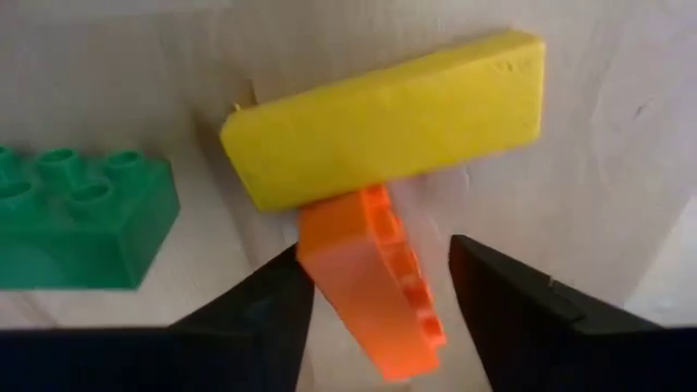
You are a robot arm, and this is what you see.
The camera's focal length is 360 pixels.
From the camera's view, which of left or right makes the statement 'the green brick at pixel <75, 218> lies to the ___ of the yellow bar at pixel <380, 118>' untrue?
Answer: right
In the camera image, which one lacks the other on its left side: the orange brick at pixel <368, 271> or the green brick at pixel <75, 218>?
Answer: the green brick
Reading the image line by line, starting at the top like a page of text, which of the yellow bar at pixel <380, 118> or the orange brick at pixel <368, 271> comes earlier?
Answer: the yellow bar
